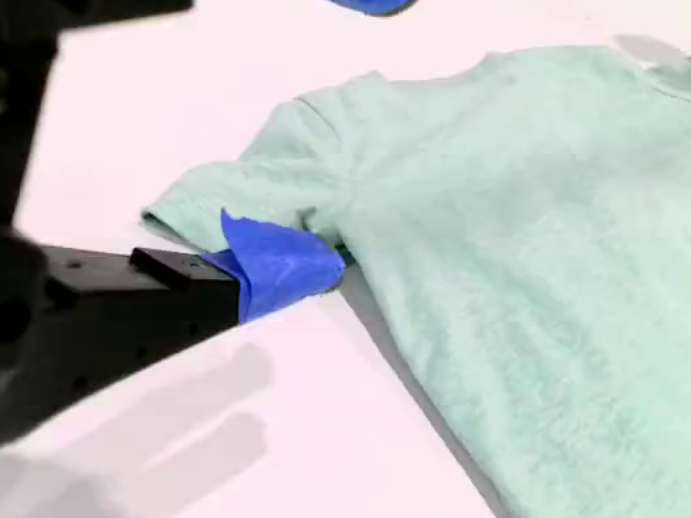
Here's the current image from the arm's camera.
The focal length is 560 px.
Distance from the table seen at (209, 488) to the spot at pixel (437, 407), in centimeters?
5.4 centimeters or so.
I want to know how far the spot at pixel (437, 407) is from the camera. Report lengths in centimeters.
Looks like 13.5 centimeters.
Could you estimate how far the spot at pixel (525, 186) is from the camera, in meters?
The spot at pixel (525, 186) sits about 0.205 meters away.
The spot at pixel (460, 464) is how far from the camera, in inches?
That's 5.0 inches.
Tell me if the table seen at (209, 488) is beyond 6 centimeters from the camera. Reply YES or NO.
YES.
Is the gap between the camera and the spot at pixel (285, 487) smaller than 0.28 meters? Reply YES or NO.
YES.
